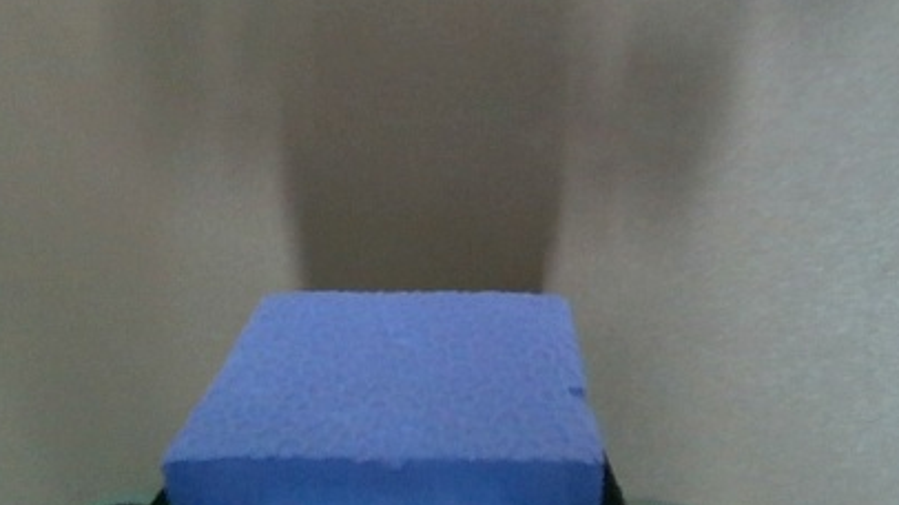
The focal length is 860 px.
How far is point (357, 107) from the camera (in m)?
0.207
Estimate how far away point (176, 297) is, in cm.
23.2
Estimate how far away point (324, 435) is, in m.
0.115
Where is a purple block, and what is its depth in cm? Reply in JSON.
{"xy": [381, 477], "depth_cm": 11.0}
